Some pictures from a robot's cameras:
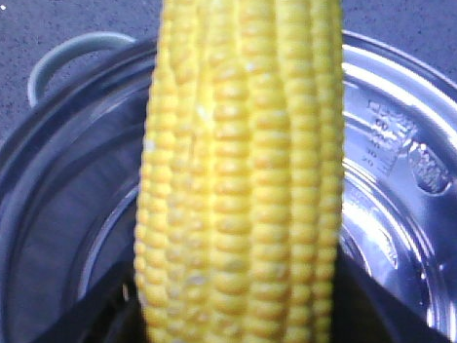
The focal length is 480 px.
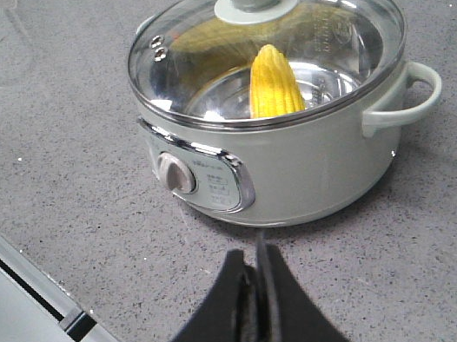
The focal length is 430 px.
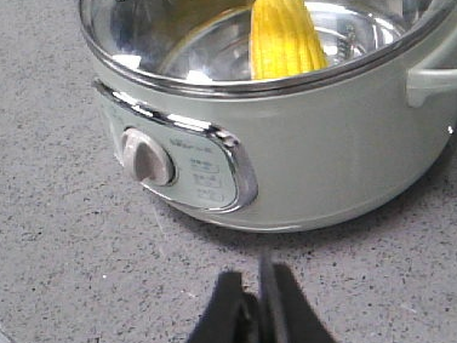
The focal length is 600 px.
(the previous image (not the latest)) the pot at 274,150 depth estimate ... 12.1 inches
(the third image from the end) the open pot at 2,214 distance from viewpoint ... 8.1 inches
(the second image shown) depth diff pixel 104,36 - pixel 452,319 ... 16.4 inches
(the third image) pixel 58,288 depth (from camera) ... 16.0 inches
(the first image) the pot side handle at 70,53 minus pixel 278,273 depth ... 6.7 inches
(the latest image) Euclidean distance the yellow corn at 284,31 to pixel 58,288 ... 9.0 inches
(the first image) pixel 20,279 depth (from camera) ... 8.0 inches
